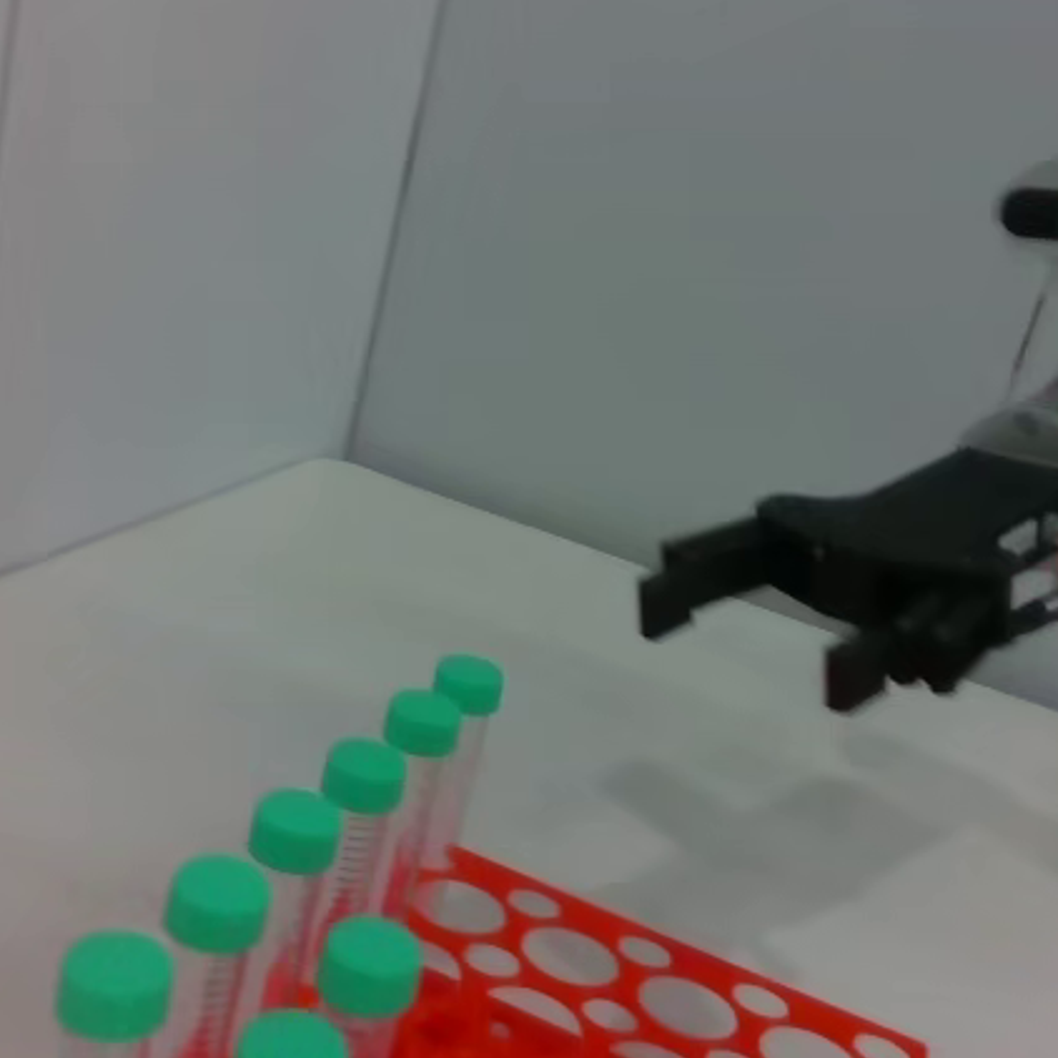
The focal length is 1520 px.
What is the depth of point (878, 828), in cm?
69.2
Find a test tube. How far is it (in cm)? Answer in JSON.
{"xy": [114, 986], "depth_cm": 27.5}
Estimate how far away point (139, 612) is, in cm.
70.7
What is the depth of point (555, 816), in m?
0.627
